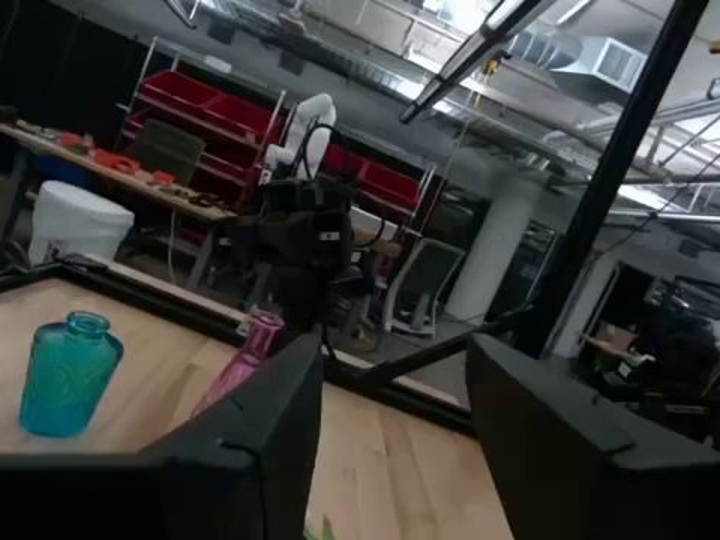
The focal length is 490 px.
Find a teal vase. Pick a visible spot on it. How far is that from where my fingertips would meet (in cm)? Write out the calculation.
Where the fingertips would meet: pixel (399, 359), depth ≈ 11.0 cm
Teal vase: pixel (66, 374), depth ≈ 39.2 cm
Forward = object depth − fingertip depth = 39.2 − 11.0 = 28.2 cm
Right of the fingertips ≈ -24.4 cm
Down from the fingertips ≈ 6.2 cm
Straight-line distance = √(forward² + right² + down²) = √(28.2² + (-24.4)² + 6.2²) = 37.8 cm
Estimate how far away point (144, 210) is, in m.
3.166
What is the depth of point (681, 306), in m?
4.731
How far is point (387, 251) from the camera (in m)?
3.008
